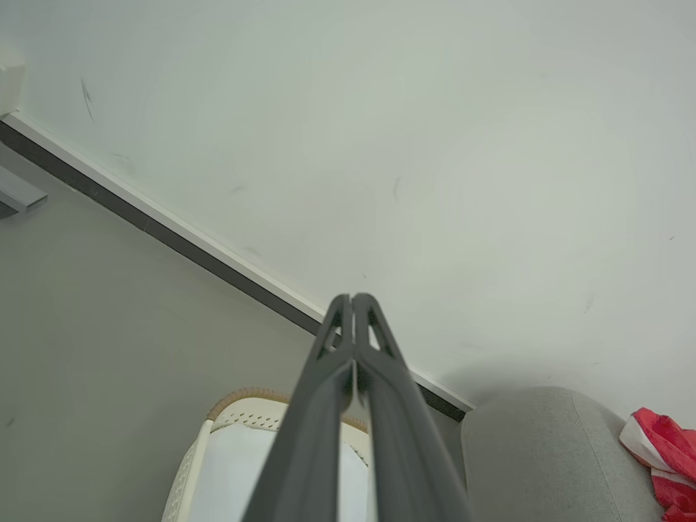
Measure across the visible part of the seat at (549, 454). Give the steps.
Real size ≈ 27.2 cm
Edge pixels: (462, 454), (629, 454)
Apparent size = 629 − 462 = 167 px
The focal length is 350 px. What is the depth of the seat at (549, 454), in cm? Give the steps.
Distance = focal length × real size / apparent size = 350 × 27.2 / 167 = 57.0 cm
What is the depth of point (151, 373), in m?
0.537
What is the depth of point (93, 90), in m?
0.548
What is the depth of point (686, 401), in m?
0.795
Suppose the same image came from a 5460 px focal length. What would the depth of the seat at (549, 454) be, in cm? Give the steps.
Distance = focal length × real size / apparent size = 5460 × 27.2 / 167 = 889.3 cm
